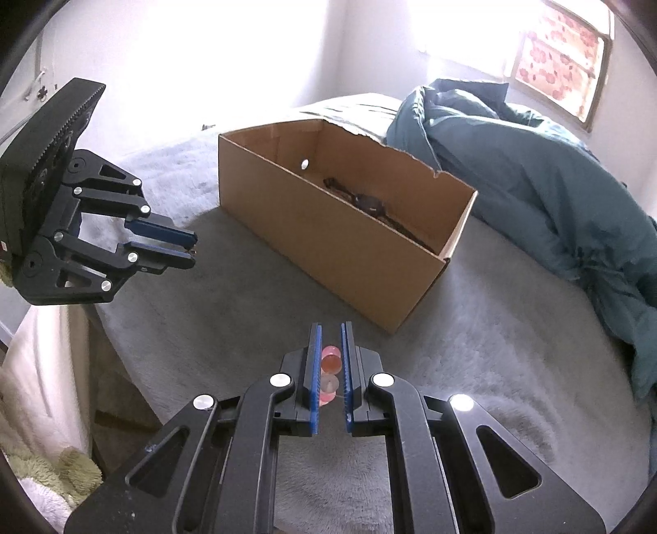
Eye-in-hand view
[request] Need depth of the surface at 243,76 from the camera. Tell me briefly.
[reply] Around 45 inches.
[request] Kindly provide the distance between the surface at 318,301 and the surface at 209,362. Tell me briefly.
[reply] Around 5 inches.
[request] Which of these two is further from the camera: the surface at 167,333, the surface at 318,301? Tell me briefly.
[reply] The farther one is the surface at 318,301.
[request] Relative to the camera, is the surface at 373,242 farther off than the surface at 464,108?
[reply] no
[request] I'm wondering how far the surface at 167,333 is from the surface at 243,76. Tell me briefly.
[reply] Roughly 64 inches in a straight line.
